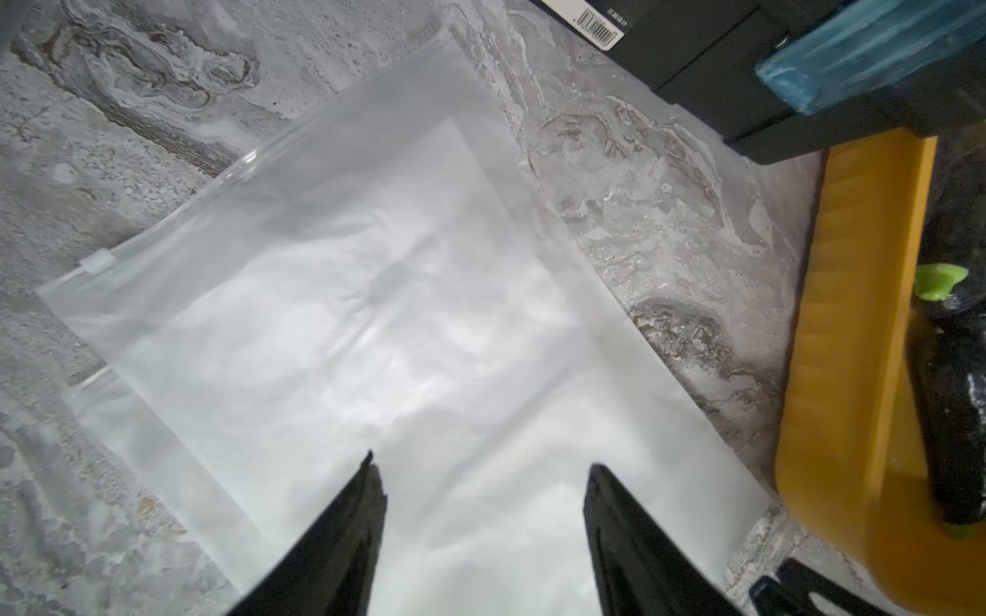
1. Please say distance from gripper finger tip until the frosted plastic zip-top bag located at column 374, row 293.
approximately 13.9 cm
